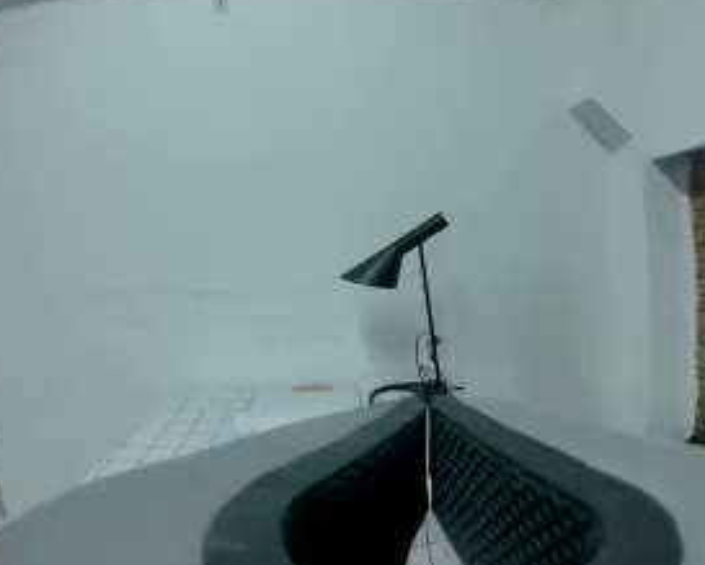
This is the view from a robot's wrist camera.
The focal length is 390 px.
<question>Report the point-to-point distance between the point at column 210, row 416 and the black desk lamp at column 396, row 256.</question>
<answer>0.64 meters</answer>
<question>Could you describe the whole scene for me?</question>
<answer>A dark desk lamp with a slanted, cone-like shade stands against a pale, mostly bare background. Textured dark gripper fingers reach in from the bottom of the view, and a white surface with a grid of lines lies to the left. At the right edge there is a strip of brown, brick-like texture.</answer>
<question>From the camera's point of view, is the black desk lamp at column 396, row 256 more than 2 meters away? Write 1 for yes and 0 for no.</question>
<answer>0</answer>
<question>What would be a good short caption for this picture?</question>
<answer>Desk lamp beyond a robot gripper</answer>
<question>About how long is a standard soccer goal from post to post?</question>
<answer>A full-size soccer goal is about 7.32 metres (8 yards) wide between the posts.</answer>
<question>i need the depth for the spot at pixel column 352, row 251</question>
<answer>1.22 meters</answer>
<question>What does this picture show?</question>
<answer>It shows a gripper's-eye view of a dark lamp on a thin stem in a pale, sparsely furnished space.</answer>
